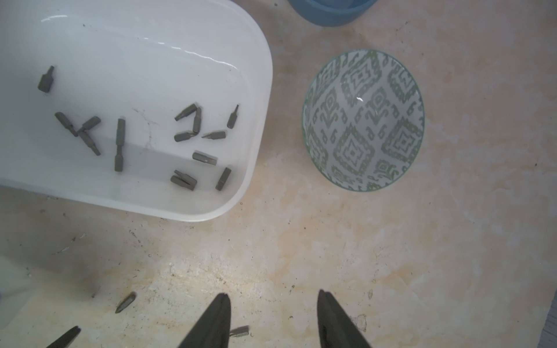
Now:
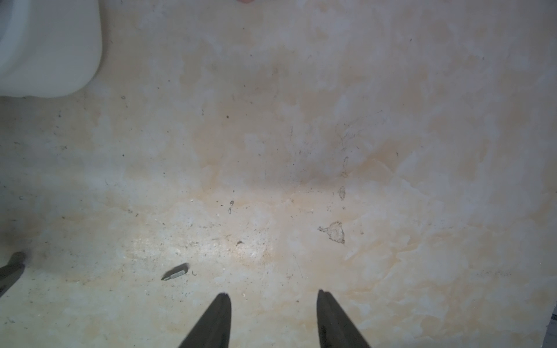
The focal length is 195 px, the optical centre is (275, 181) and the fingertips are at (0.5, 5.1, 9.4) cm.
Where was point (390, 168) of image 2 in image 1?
[406, 283]
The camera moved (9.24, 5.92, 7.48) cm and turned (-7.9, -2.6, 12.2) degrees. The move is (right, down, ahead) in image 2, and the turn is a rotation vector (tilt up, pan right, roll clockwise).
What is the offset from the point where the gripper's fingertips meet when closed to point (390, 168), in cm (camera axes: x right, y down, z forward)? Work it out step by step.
Match in image 1: (406, 283)
Lens distortion: small, but non-square pixels can throw off triangulation
Depth by eye ≈ 18.2 cm
Right of the camera = (x − centre x) × depth ÷ focal length = (390 − 275) × 18.2 ÷ 195 = 10.7 cm
Down from the camera = (y − centre y) × depth ÷ focal length = (168 − 181) × 18.2 ÷ 195 = -1.2 cm
Offset = (right, down, depth) − fingertips = (10.7, -1.2, 18.2) − (0.5, 5.1, 9.4) = (10.2, -6.3, 8.8) cm
Would closing now pinch that exact spot? no
